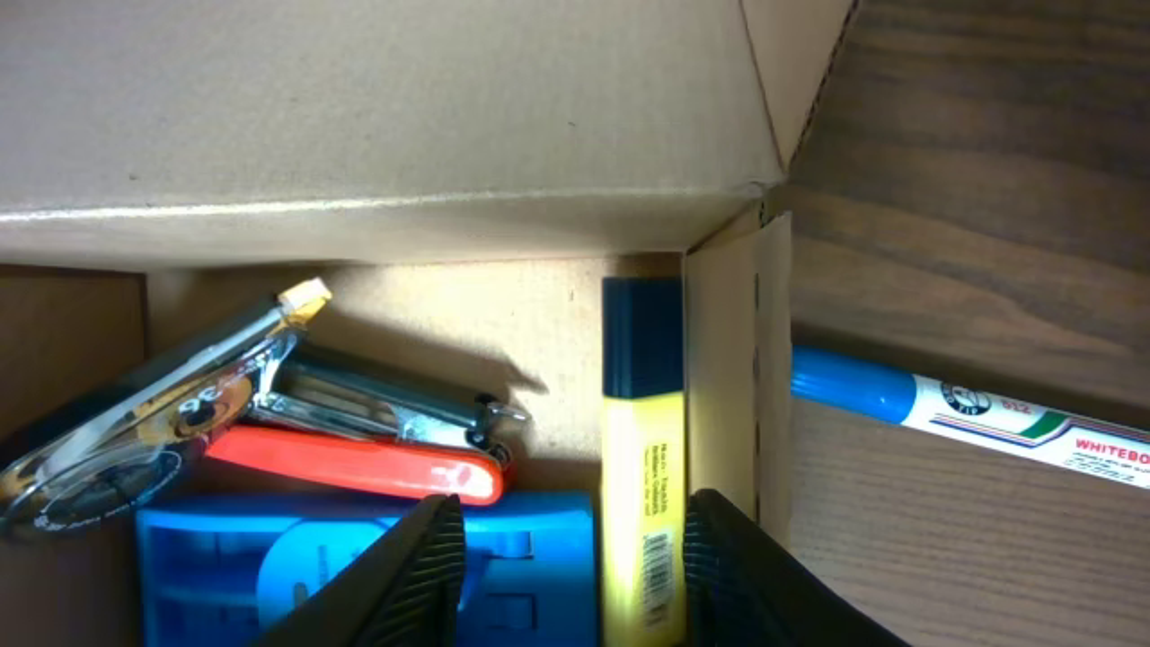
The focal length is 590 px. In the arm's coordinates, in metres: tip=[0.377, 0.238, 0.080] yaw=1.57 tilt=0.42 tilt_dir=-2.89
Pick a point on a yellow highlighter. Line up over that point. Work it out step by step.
Yellow highlighter: pixel (644, 486)
Going straight down, the gripper lands at: (598, 435)
Offset right in the picture ~ 0.013 m
Offset up in the picture ~ -0.014 m
Picture right, in the arm's axes = (cos(yaw), sin(yaw)) = (cos(1.57), sin(1.57)) = (0.001, 1.000)
Picture up, in the arm's axes = (-sin(yaw), cos(yaw)) = (-1.000, 0.001)
Move = offset right * picture right + offset up * picture up = 0.013 * (0.001, 1.000) + (-0.014) * (-1.000, 0.001) = (0.014, 0.013) m
Goal = tip + move = (0.377, 0.238) + (0.014, 0.013) = (0.391, 0.251) m
Distance to move = sqrt(0.014**2 + 0.013**2) = 0.019 m
Lined up before the move (within 0.02 m)? 0.019 < 0.02, so yes
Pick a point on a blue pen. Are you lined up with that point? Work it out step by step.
Blue pen: pixel (1088, 446)
Going straight down, the gripper lands at: (598, 435)
Offset right in the picture ~ 0.132 m
Offset up in the picture ~ 0.001 m
Picture right, in the arm's axes = (cos(yaw), sin(yaw)) = (cos(1.57), sin(1.57)) = (0.001, 1.000)
Picture up, in the arm's axes = (-sin(yaw), cos(yaw)) = (-1.000, 0.001)
Move = offset right * picture right + offset up * picture up = 0.132 * (0.001, 1.000) + 0.001 * (-1.000, 0.001) = (-0.001, 0.132) m
Goal = tip + move = (0.377, 0.238) + (-0.001, 0.132) = (0.376, 0.370) m
Distance to move = sqrt((-0.001)**2 + 0.132**2) = 0.132 m
Lined up (within 0.02 m)? 0.132 >= 0.02, so no
